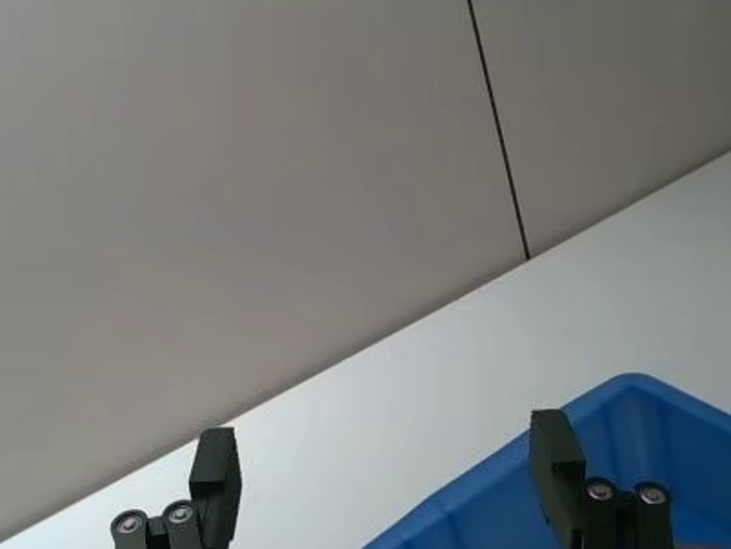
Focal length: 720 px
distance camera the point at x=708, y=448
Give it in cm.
33.4 cm
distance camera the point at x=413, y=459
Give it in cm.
46.5 cm
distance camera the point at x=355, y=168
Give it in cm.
55.9 cm
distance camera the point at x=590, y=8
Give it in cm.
62.1 cm
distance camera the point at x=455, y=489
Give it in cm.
32.3 cm
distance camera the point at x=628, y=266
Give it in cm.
60.0 cm
